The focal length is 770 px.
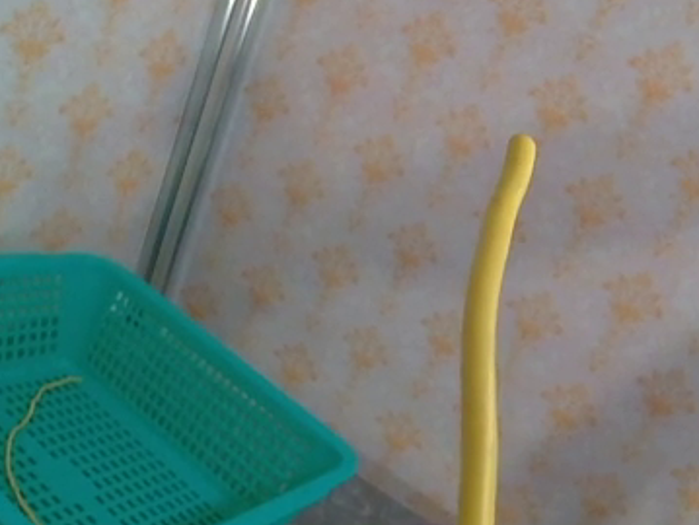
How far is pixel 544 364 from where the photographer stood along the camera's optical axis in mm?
716

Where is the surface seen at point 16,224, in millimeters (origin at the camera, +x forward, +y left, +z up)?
(752, 304, 33)

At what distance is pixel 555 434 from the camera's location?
716 mm

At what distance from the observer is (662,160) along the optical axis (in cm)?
64.5

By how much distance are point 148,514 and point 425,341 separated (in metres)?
0.312

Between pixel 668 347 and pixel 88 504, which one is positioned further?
pixel 668 347

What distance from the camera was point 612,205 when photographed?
67.1cm

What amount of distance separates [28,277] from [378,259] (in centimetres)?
32.2

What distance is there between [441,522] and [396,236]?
307 mm

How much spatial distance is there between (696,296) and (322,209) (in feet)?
1.263

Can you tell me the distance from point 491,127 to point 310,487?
37.2cm

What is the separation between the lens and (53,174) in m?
0.758

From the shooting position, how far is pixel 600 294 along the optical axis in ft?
2.240

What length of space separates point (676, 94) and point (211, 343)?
1.483ft

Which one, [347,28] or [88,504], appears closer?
[88,504]

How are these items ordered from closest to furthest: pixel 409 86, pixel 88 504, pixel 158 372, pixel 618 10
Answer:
1. pixel 88 504
2. pixel 618 10
3. pixel 158 372
4. pixel 409 86

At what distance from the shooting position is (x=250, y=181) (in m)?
0.861

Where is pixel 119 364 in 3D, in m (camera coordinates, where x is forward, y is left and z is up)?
(0.732, 0.210, -0.096)

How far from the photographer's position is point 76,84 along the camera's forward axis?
2.394ft

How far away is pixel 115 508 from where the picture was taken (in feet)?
1.988

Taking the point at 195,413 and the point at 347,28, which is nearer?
the point at 195,413

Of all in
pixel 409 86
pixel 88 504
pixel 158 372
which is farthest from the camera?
pixel 409 86

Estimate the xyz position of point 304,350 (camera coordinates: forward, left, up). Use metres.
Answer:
(0.855, 0.048, -0.099)
